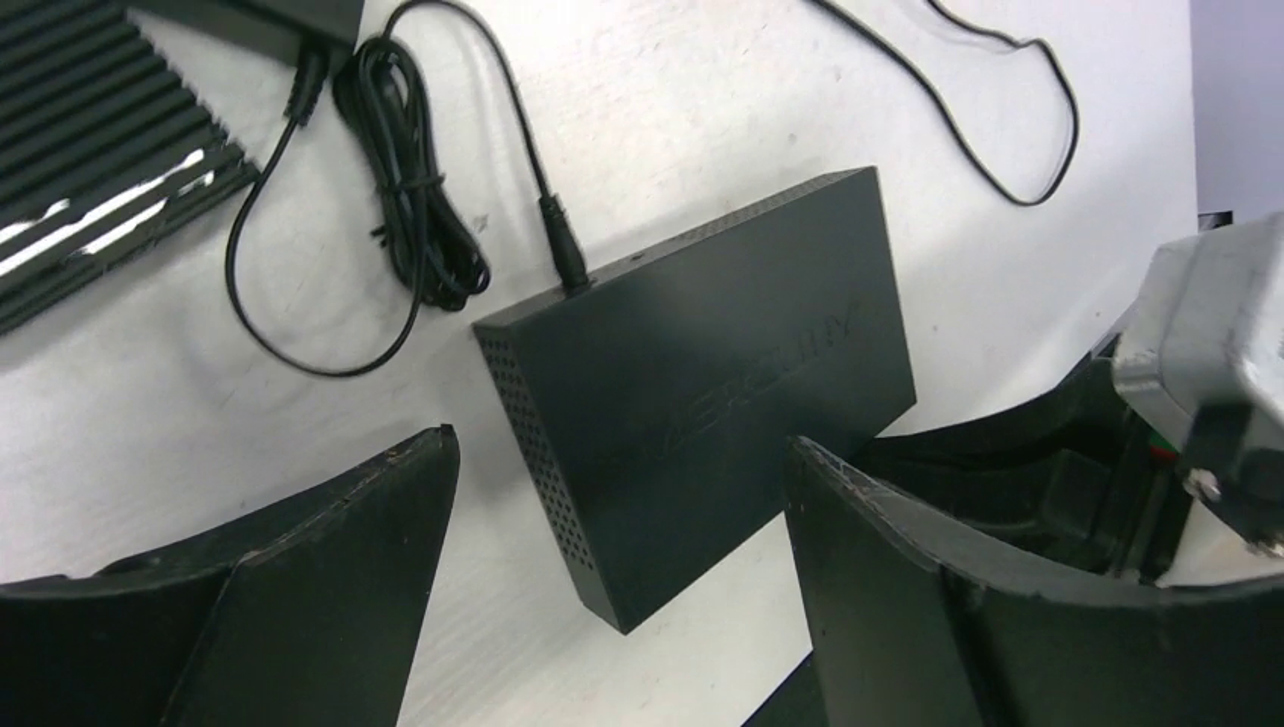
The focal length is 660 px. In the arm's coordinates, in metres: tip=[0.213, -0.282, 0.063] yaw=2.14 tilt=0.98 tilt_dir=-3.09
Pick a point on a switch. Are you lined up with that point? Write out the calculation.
Switch: pixel (713, 394)
Where the gripper would land if lowered vertically: (555, 428)
Offset right in the picture ≈ 0.055 m
Offset up in the picture ≈ 0.005 m
Picture right, in the arm's axes = (cos(yaw), sin(yaw)) = (cos(2.14), sin(2.14)) = (-0.539, 0.842)
Picture up, in the arm's axes = (-sin(yaw), cos(yaw)) = (-0.842, -0.539)
Move = offset right · picture right + offset up · picture up = 0.055 · (-0.539, 0.842) + 0.005 · (-0.842, -0.539) = (-0.034, 0.044) m
New position = tip + move = (0.213, -0.282) + (-0.034, 0.044) = (0.179, -0.238) m
Length of the move = √((-0.034)² + 0.044²) = 0.056 m
Lined up (within 0.02 m)? 0.056 ≥ 0.02, so no
